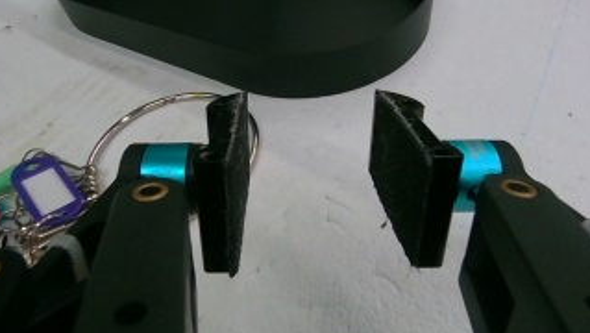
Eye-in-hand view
- Does the tray @ (258, 65) sit beyond the 0.4 m mark from the camera? Reply YES or NO.
- NO
- From the camera, how far is the spot at pixel (139, 15)? (Unit: m)
- The camera is separated from the spot at pixel (139, 15) by 0.291 m.
- Is the spot at pixel (285, 30) more distant from the camera than 0.4 m? Reply YES or NO.
- NO
- Determine whether the spot at pixel (60, 306) is positioned farther from the camera than the spot at pixel (65, 130). Reply YES or NO.
- NO
